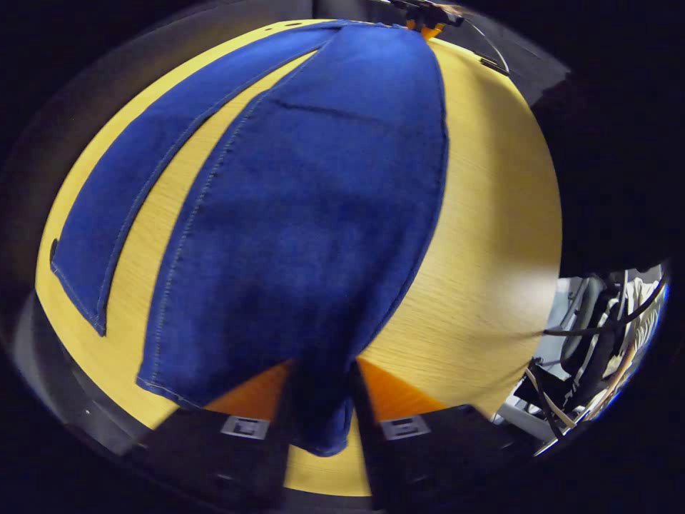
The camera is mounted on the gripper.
front-most of the spot at pixel [412, 151], the spot at pixel [209, 237]:
spot at pixel [209, 237]
the spot at pixel [315, 402] vs the spot at pixel [168, 120] nearer:
spot at pixel [315, 402]
the spot at pixel [442, 186] camera distance (cm):
16.2
depth to the spot at pixel [327, 103] (cm):
17.0
